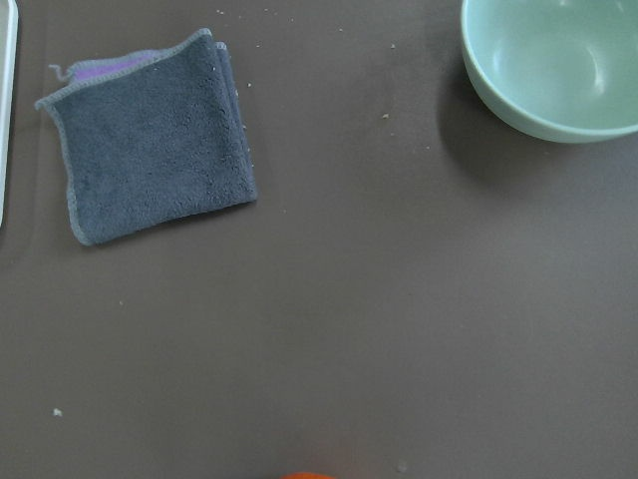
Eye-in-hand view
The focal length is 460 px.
What depth would a depth sensor at the camera report for point 5,439 (centimetres)? Number only.
29.7
What is the direct line distance between point 509,270 and point 5,439 (centimetres)? Number only.
33.9
If you stretched a string from point 422,366 straight to point 123,244, how long would it be (centimetres)? Number only.
21.1
